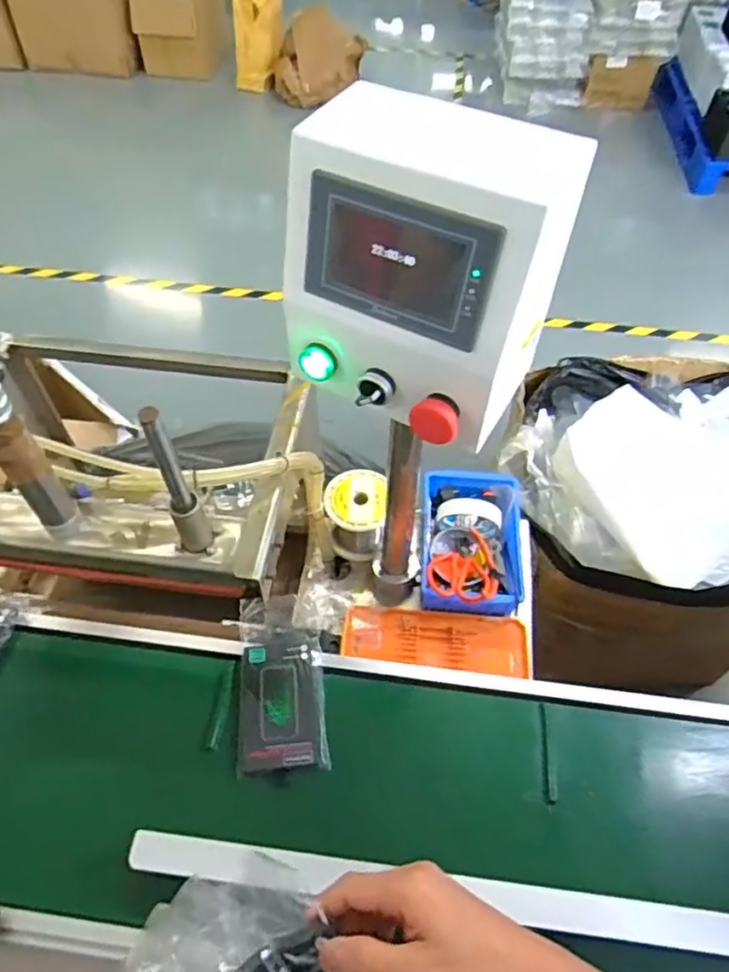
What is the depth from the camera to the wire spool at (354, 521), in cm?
90.3
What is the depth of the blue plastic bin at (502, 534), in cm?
88.4
